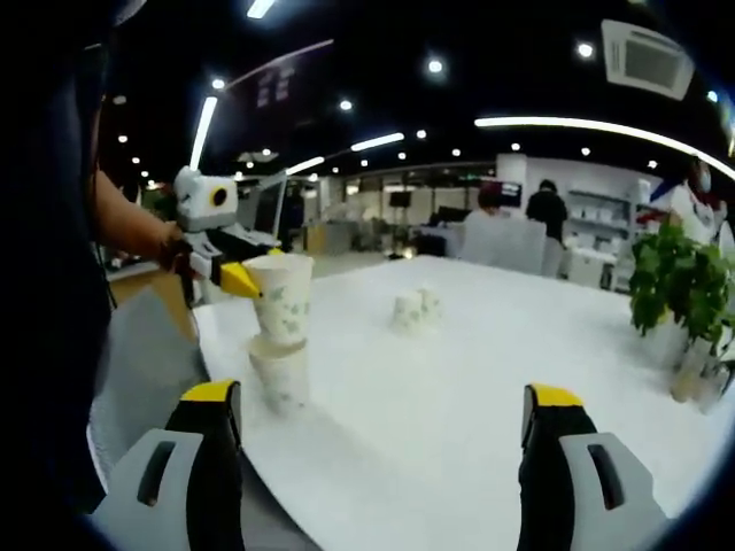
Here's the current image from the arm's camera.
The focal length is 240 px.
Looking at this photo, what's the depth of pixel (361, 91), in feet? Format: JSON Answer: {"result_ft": 9.0}
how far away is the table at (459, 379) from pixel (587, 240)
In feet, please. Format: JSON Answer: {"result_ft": 16.4}
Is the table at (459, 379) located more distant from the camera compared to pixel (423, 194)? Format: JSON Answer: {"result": false}
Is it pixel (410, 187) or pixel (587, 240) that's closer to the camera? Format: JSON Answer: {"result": "pixel (587, 240)"}
